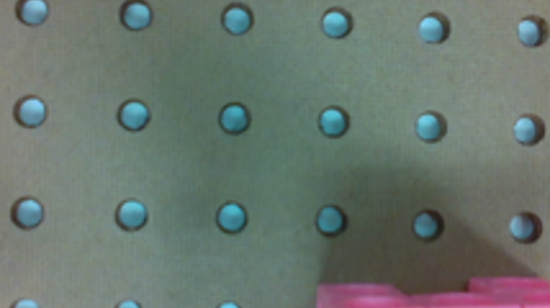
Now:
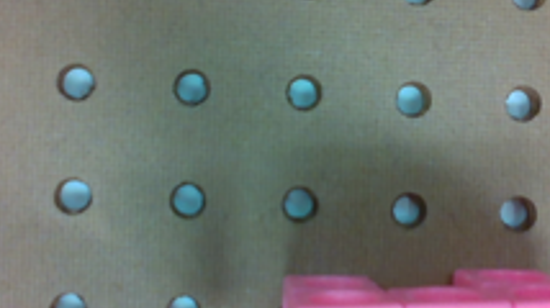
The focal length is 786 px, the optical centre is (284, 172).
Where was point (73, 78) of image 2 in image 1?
[130, 111]
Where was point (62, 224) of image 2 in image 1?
[122, 240]
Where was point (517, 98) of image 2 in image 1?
[524, 125]
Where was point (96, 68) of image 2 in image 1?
[150, 102]
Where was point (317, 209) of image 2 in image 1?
[346, 224]
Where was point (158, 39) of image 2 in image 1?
[204, 76]
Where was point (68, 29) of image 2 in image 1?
[126, 68]
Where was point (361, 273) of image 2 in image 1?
[386, 281]
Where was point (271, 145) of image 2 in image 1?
[305, 168]
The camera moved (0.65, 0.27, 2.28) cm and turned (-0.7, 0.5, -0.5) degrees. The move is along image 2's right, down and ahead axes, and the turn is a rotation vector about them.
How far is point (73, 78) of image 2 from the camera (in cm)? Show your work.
Same point in image 1: (130, 111)
Lens distortion: small
Corrected for the turn = (130, 111) rotated by (0.7, -0.5, 0.5) degrees = (123, 100)
Disparity in x = 123 - 73 = 50 px
Pixels from centre = 123 - 284 = -161 px
Depth = (focal length · move right - pixels from centre · move ahead) / disparity = (786 · 0.65 - (-161) · 2.28) / 50 = (510.9 - (-367.08)) / 50 = 877.98 / 50 = 17.6 cm
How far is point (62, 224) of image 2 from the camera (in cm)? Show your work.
Same point in image 1: (122, 240)
Lens distortion: small
Corrected for the turn = (122, 240) rotated by (0.7, -0.5, 0.5) degrees = (114, 229)
Disparity in x = 114 - 62 = 52 px
Pixels from centre = 114 - 284 = -170 px
Depth = (focal length · move right - pixels from centre · move ahead) / disparity = (786 · 0.65 - (-170) · 2.28) / 52 = (510.9 - (-387.6)) / 52 = 898.5 / 52 = 17.3 cm
